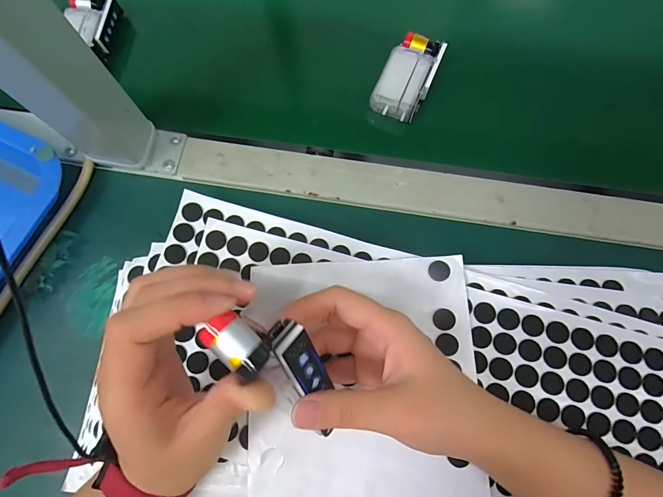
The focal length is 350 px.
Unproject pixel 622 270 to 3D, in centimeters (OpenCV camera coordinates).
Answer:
(21.9, 1.7, 26.5)

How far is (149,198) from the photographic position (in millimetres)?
298

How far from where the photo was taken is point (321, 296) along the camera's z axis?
0.636 feet

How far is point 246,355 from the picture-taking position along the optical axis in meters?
0.137

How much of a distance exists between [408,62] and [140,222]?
0.267 metres

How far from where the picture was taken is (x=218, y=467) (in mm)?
232

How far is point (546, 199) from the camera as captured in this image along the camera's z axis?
0.955ft

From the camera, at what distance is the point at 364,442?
0.227 meters

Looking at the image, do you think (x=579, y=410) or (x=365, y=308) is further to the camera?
(x=579, y=410)

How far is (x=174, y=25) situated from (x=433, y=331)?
662mm

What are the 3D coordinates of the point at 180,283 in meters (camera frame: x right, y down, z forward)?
(-0.064, 0.015, 0.148)

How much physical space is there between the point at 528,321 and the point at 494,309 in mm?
24

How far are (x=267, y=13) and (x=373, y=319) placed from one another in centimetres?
67.8

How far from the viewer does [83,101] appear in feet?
0.748

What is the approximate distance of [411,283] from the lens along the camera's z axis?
0.249m

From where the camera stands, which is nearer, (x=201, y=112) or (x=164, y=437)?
(x=164, y=437)

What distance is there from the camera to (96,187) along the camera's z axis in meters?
0.294

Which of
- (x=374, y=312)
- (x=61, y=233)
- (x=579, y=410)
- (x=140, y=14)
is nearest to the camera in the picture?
(x=374, y=312)

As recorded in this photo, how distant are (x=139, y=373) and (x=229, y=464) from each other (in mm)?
133

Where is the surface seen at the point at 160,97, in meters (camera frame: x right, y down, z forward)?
(-0.320, -0.283, 0.656)

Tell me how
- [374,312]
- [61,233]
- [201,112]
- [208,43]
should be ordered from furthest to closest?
[201,112], [208,43], [61,233], [374,312]

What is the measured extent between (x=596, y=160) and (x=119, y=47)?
0.824m

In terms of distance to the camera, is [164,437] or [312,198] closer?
[164,437]
